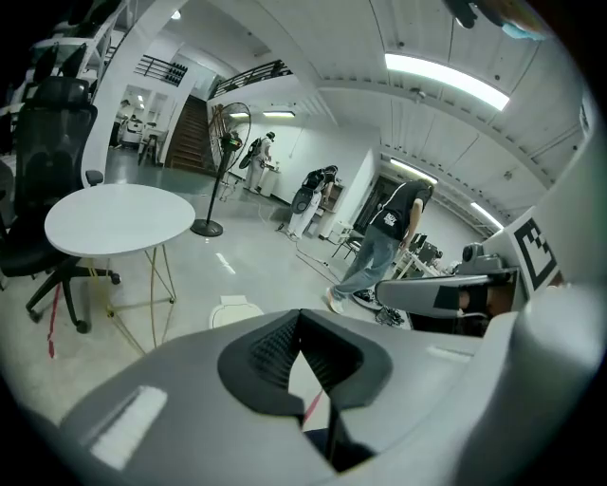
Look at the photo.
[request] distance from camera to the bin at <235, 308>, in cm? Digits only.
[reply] 48.4
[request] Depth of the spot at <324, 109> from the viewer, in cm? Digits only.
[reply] 273.0
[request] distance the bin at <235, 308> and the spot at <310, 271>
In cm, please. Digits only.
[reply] 143.7
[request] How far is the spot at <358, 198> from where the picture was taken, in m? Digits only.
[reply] 3.986
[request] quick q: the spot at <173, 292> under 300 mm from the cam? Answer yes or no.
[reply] No.
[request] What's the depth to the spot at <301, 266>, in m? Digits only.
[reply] 1.865
